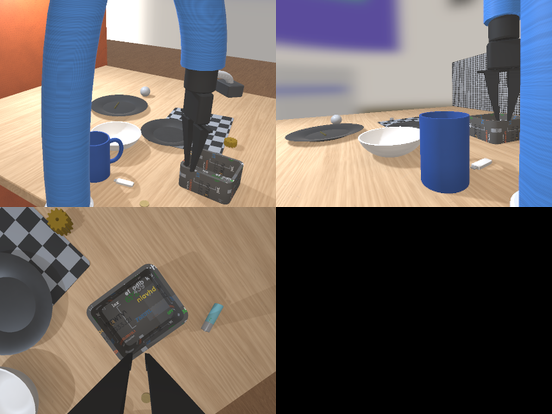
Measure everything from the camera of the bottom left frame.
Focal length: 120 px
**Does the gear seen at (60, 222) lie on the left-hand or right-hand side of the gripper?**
left

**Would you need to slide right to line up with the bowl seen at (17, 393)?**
nope

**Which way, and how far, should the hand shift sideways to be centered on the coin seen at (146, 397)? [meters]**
0.013 meters right

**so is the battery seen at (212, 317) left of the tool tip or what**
nope

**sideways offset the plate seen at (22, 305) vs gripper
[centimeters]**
20.4 centimeters left

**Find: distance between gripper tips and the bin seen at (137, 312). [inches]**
~2.9 inches

